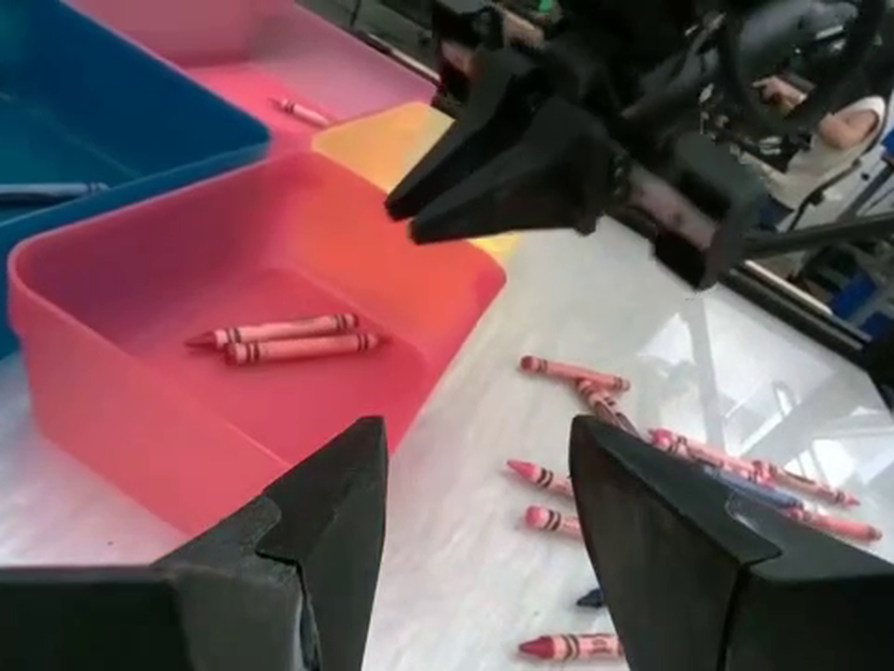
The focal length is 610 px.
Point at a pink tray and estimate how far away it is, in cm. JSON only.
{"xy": [265, 245], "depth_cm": 33.4}
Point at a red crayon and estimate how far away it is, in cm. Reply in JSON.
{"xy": [539, 476], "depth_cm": 30.2}
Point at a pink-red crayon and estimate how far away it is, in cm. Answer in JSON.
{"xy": [568, 645], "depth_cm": 22.7}
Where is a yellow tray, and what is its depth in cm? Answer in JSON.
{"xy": [377, 146], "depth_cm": 44.1}
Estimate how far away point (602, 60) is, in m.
0.241
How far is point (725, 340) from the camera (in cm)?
58.7
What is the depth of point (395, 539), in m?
0.244
